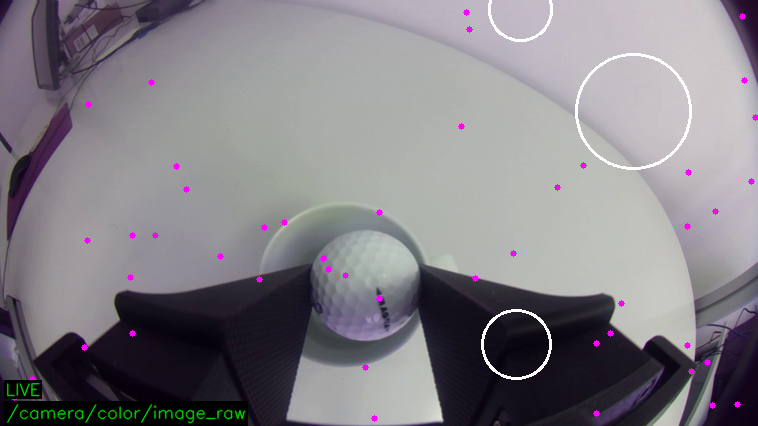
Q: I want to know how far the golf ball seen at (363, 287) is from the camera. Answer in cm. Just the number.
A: 11.2
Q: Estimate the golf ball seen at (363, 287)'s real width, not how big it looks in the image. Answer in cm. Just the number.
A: 5.0
